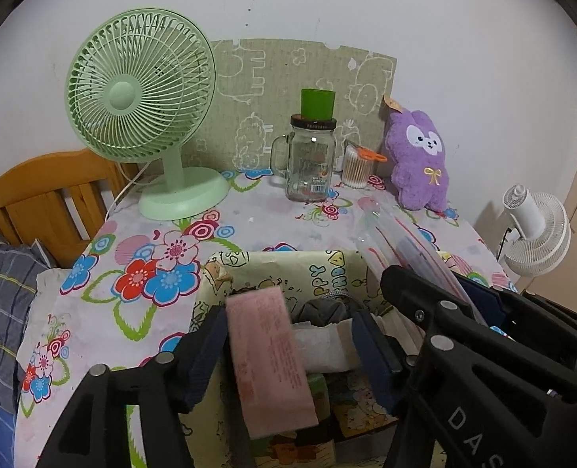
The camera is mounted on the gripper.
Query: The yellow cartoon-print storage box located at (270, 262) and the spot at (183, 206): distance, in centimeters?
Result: 26.3
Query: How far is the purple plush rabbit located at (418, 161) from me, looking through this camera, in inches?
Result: 15.5
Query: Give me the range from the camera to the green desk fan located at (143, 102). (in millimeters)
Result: 211
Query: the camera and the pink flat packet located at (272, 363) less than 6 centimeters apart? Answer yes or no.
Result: No
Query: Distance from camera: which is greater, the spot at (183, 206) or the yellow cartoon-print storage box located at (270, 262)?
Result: spot at (183, 206)
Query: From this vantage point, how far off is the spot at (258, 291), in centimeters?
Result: 15.9
